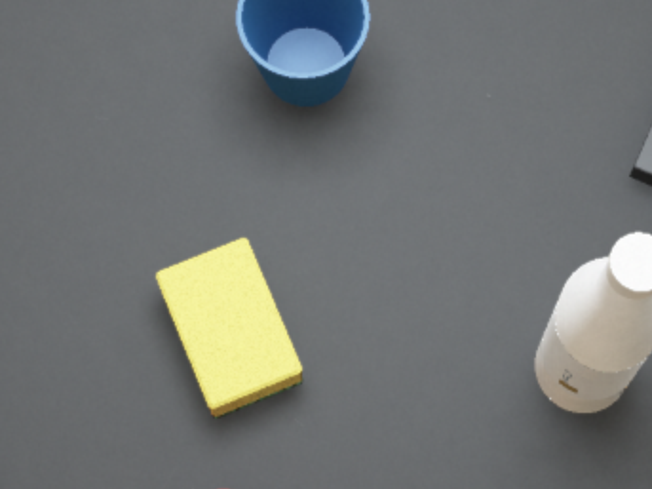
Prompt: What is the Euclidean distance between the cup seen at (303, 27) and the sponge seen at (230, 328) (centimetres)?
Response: approx. 21.8 centimeters

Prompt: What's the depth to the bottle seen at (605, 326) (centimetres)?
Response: approx. 92.1 centimeters

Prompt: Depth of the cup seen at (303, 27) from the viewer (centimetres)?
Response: approx. 115.1 centimeters

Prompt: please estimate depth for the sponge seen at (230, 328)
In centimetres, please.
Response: approx. 106.1 centimeters

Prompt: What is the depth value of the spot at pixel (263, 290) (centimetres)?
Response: approx. 106.8 centimeters

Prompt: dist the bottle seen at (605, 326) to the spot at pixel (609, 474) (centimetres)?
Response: approx. 17.7 centimeters

